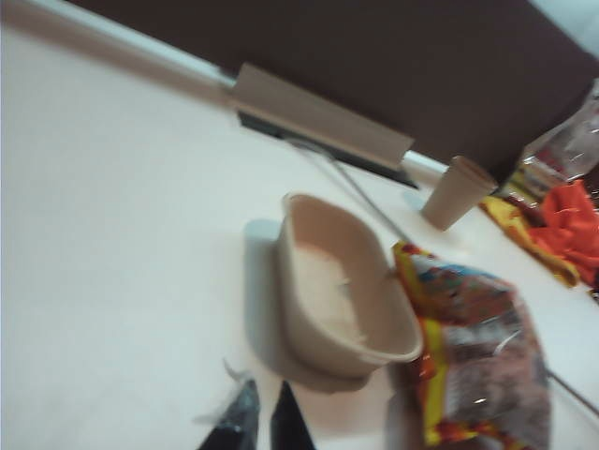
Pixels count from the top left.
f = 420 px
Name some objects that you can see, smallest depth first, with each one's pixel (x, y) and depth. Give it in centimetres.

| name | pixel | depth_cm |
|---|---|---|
| clear plastic snack bag | [481, 370] | 31.3 |
| beige plastic container | [346, 313] | 38.6 |
| beige paper cup | [464, 183] | 63.9 |
| orange cloth | [571, 232] | 86.8 |
| yellow cloth | [505, 215] | 88.5 |
| clear plastic snack bag | [568, 151] | 92.5 |

